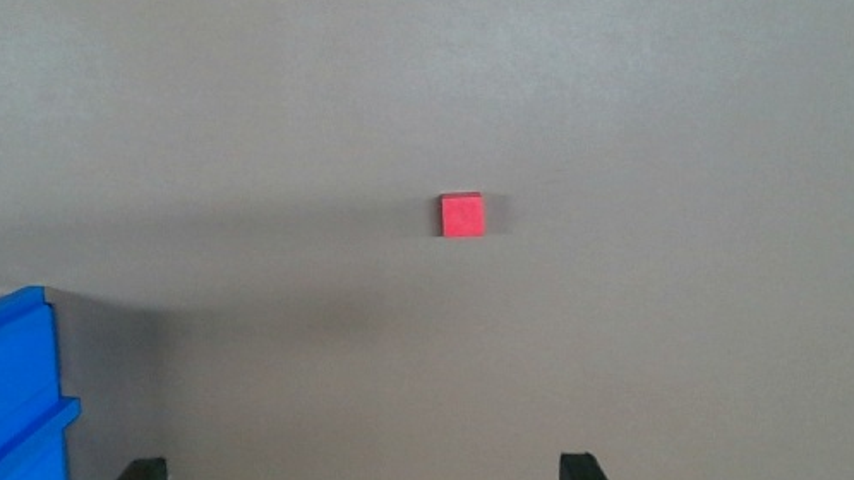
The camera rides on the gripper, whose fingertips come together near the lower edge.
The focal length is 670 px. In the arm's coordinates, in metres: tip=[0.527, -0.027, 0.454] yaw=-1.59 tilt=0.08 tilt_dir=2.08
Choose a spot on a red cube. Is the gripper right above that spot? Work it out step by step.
Red cube: pixel (463, 210)
Going straight down, the gripper lands at: (424, 213)
Offset right in the image ≈ 0.035 m
Offset up in the image ≈ 0.007 m
Image right, in the arm's axes = (cos(yaw), sin(yaw)) = (cos(-1.59), sin(-1.59)) = (-0.019, -1.000)
Image up, in the arm's axes = (-sin(yaw), cos(yaw)) = (1.000, -0.019)
Move = offset right · image right + offset up · image up = 0.035 · (-0.019, -1.000) + 0.007 · (1.000, -0.019) = (0.006, -0.035) m
Goal = tip + move = (0.527, -0.027) + (0.006, -0.035) = (0.533, -0.062) m
Distance to move = √(0.006² + (-0.035)²) = 0.036 m
Lined up (within 0.02 m)? 0.036 ≥ 0.02, so no
